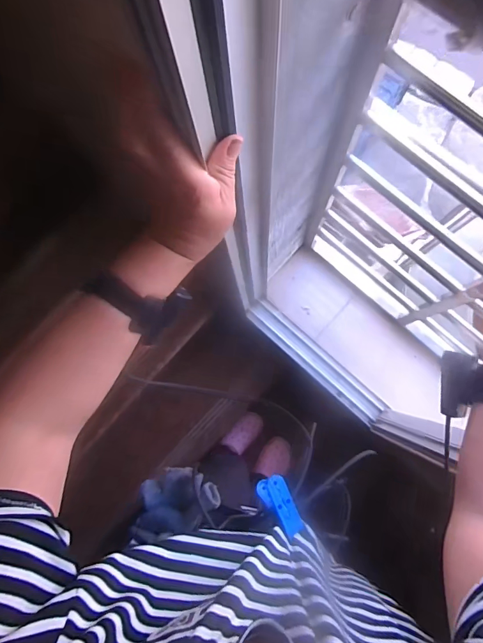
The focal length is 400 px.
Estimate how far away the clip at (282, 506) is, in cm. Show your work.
Edges: (266, 478), (293, 536)
Actual size ≈ 6.1 cm
Size in pixels = sqrt((293 - 266)^2 + (536 - 478)^2) = 64 px
Depth = focal length * actual size / size in pixels = 400 * 6.1 / 64 = 38.1 cm
